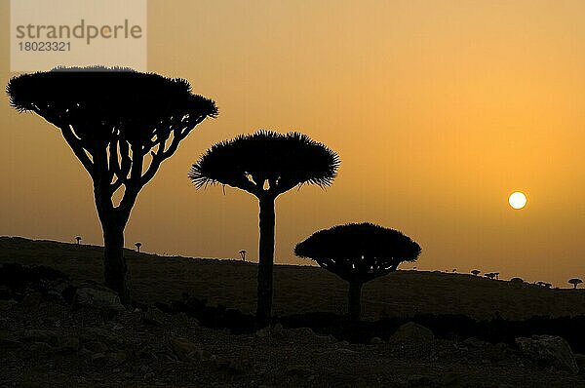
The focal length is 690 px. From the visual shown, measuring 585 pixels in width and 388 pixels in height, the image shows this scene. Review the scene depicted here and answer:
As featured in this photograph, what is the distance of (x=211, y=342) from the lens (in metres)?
11.9

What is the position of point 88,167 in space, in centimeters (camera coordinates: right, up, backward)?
(-624, 82, -2098)

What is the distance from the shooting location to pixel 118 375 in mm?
8883

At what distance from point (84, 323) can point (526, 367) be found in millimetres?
8052

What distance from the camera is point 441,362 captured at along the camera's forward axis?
9977 millimetres

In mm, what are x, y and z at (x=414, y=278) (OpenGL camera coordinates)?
(8425, -5807, -47281)

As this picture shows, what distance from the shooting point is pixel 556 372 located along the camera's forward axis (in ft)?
30.8

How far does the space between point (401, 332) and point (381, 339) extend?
652mm

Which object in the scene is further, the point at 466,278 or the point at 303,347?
the point at 466,278

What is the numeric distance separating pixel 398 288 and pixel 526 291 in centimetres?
936

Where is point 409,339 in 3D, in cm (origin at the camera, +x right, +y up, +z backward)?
(199, -247, -1162)

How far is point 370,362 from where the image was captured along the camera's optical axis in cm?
948

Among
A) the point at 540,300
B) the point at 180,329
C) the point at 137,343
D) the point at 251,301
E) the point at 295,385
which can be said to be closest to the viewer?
the point at 295,385

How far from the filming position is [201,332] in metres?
13.1

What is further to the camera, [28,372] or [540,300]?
[540,300]

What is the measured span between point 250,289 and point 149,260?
18545 millimetres

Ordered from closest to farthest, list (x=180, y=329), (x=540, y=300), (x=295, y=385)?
(x=295, y=385) → (x=180, y=329) → (x=540, y=300)

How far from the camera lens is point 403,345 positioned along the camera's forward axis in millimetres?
11336

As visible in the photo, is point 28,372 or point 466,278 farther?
point 466,278

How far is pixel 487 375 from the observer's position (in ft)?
27.9

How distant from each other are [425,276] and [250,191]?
32.3m

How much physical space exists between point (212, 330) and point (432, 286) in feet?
100

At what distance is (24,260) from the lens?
39.7 m
